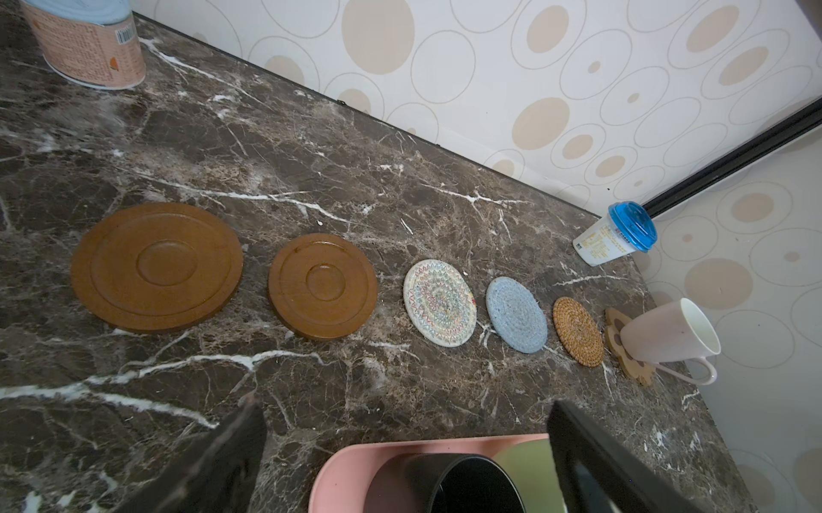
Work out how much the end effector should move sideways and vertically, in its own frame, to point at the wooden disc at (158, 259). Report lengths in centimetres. Left 20.4 centimetres and down 2.1 centimetres.
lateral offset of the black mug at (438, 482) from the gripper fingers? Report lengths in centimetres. Right 1.8 centimetres.
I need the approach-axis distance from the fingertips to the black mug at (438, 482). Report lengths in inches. 1.3 inches.
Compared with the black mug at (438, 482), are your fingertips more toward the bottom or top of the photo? Top.
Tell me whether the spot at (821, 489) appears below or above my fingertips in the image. Below.
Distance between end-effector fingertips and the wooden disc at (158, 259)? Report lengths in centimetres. 25.3 centimetres.
